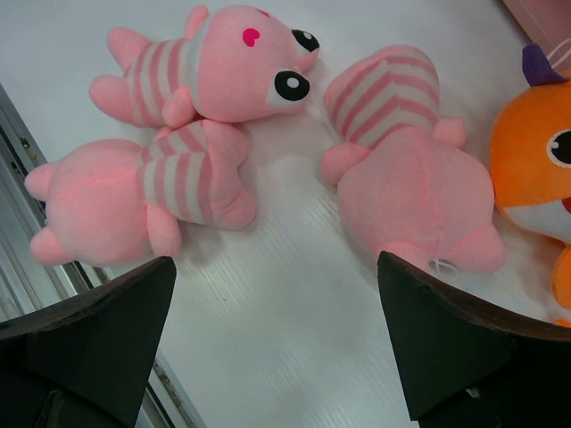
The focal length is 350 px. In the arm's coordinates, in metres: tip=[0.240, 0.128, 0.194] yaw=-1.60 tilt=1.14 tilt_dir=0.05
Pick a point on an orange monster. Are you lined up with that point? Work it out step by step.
Orange monster: at (532, 128)
Where the gripper would land if lowered vertically: (313, 286)
Offset right in the image: about 0.154 m
Offset up in the image: about 0.093 m
Image right, in the arm's axes = (cos(yaw), sin(yaw)) = (cos(-1.60), sin(-1.60)) = (-0.029, -1.000)
Image up, in the arm's axes = (-sin(yaw), cos(yaw)) = (1.000, -0.029)
Move = offset right * image right + offset up * image up = 0.154 * (-0.029, -1.000) + 0.093 * (1.000, -0.029) = (0.089, -0.157) m
New position = tip + move = (0.240, 0.128) + (0.089, -0.157) = (0.329, -0.029) m
Distance to move = sqrt(0.089^2 + (-0.157)^2) = 0.180 m
Lined up (within 0.02 m)? 0.180 >= 0.02, so no
